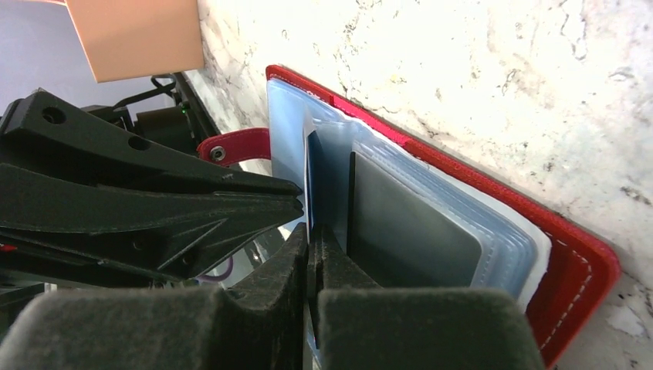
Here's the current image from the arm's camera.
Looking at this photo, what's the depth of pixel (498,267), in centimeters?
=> 8.1 centimeters
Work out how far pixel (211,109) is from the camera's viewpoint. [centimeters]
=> 34.0 centimeters
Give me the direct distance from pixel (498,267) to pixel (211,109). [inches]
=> 12.5 inches
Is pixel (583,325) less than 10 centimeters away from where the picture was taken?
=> Yes
